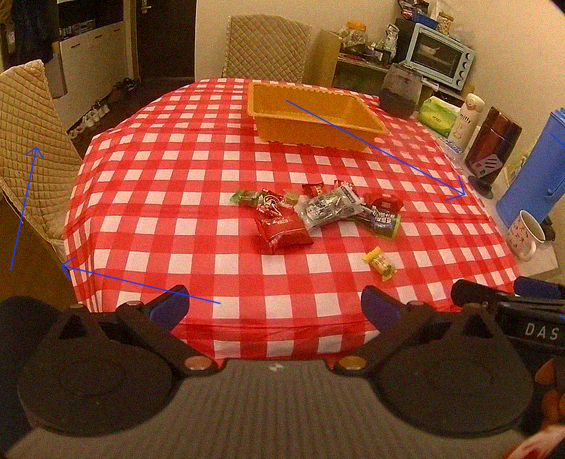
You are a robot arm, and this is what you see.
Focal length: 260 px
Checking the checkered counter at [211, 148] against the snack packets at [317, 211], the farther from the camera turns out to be the checkered counter.
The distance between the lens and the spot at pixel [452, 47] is 990 mm.
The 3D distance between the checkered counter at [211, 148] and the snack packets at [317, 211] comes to 242 mm.
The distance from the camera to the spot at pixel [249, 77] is 1252 mm.
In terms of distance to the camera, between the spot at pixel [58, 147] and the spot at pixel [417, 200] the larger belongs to the spot at pixel [58, 147].
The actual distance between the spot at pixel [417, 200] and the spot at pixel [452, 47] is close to 1335 mm.
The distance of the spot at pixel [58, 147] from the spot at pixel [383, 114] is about 1175 mm.
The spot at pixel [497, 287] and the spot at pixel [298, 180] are 400 mm apart.
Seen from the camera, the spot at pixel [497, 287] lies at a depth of 318 mm.
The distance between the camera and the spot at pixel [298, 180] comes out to 429 mm.
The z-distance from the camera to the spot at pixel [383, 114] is 714 mm.
